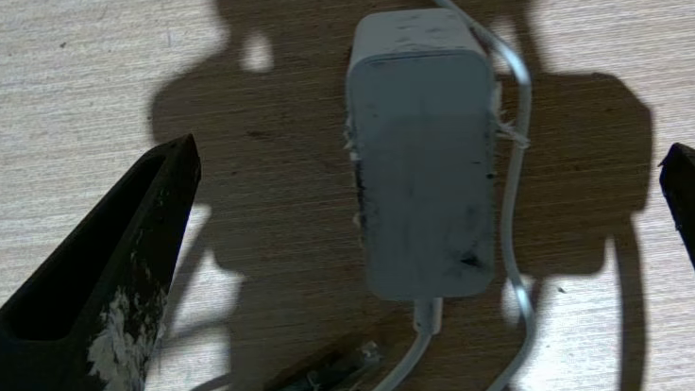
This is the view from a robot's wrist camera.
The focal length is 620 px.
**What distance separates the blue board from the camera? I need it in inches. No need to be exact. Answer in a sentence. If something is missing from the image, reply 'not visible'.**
not visible

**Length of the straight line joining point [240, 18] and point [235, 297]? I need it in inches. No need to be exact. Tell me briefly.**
Roughly 3 inches.

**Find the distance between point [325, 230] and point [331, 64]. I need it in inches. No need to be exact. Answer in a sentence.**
I'd say 2 inches.

